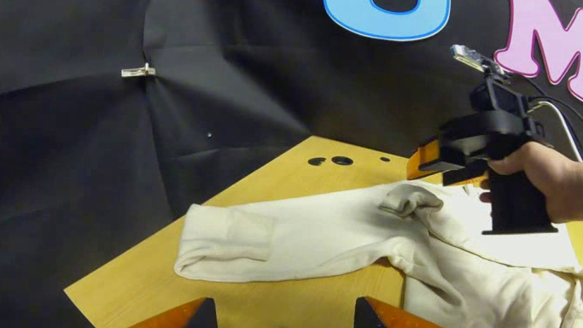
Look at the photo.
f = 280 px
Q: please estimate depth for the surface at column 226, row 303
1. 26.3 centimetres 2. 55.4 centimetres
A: 1. 26.3 centimetres
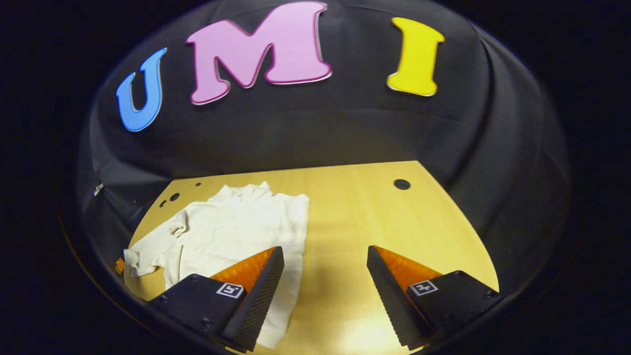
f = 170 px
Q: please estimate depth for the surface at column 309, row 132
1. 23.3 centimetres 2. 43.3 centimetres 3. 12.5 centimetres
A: 2. 43.3 centimetres
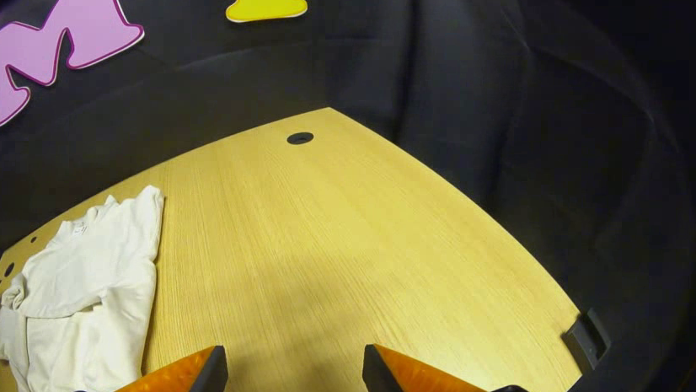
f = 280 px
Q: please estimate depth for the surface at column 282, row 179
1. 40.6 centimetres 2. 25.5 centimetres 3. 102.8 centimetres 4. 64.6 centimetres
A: 1. 40.6 centimetres
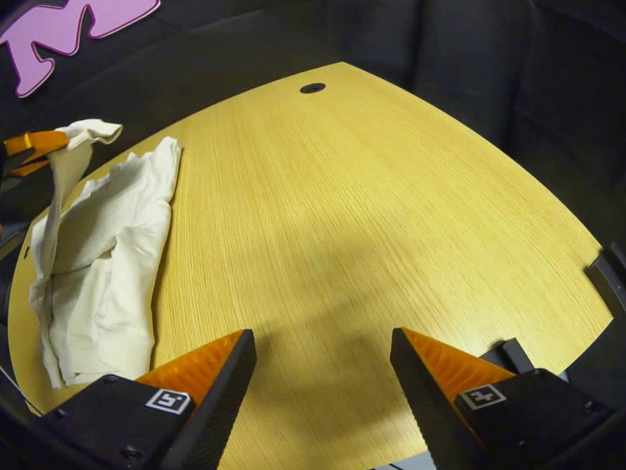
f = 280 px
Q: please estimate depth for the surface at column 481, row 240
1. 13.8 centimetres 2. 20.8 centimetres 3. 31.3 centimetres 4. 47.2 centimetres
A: 2. 20.8 centimetres
